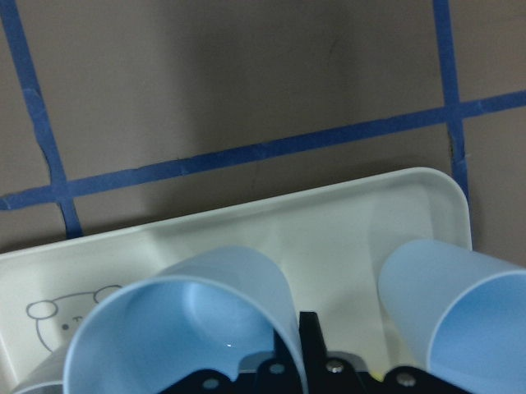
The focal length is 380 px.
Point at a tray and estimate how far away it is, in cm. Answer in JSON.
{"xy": [329, 235], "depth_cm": 23.4}
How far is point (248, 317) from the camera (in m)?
0.208
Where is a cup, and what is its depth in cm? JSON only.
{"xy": [210, 312], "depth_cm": 20.8}
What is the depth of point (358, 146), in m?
0.227
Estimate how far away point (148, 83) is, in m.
0.208
